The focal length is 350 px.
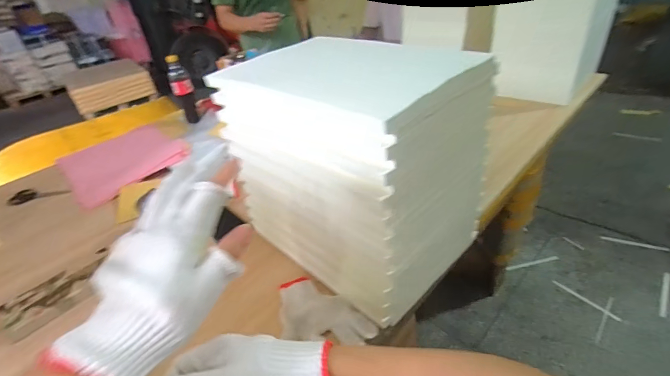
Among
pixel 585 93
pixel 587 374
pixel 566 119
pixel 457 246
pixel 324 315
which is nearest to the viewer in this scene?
pixel 324 315

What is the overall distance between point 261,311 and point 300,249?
0.408 ft

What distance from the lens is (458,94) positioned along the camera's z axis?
1.507 ft

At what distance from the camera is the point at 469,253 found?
1436 millimetres

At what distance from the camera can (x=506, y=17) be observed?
3.725ft

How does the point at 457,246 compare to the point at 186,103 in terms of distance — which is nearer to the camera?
the point at 457,246

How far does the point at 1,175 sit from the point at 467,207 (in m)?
2.103

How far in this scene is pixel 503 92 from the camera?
47.79 inches

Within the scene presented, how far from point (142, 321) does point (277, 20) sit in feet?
5.362

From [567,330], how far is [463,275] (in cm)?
49.0

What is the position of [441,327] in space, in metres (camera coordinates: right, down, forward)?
(0.421, 0.550, 1.396)

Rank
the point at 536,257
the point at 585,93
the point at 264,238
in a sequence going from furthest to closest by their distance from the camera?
1. the point at 536,257
2. the point at 585,93
3. the point at 264,238

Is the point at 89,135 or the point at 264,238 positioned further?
the point at 89,135

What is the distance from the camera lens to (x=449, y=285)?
1.427 meters

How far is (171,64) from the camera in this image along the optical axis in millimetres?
1225

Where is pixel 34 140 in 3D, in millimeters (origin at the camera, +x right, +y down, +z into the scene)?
(-1499, -238, 1769)

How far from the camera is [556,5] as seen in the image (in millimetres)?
1029

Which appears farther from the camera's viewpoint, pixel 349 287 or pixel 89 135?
pixel 89 135

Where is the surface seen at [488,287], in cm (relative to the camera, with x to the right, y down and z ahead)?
(63.3, 41.3, 146.2)

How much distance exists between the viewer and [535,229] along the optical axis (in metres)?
1.774

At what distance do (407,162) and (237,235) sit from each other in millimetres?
226

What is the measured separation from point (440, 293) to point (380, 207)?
112.9cm

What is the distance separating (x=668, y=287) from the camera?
1.457m
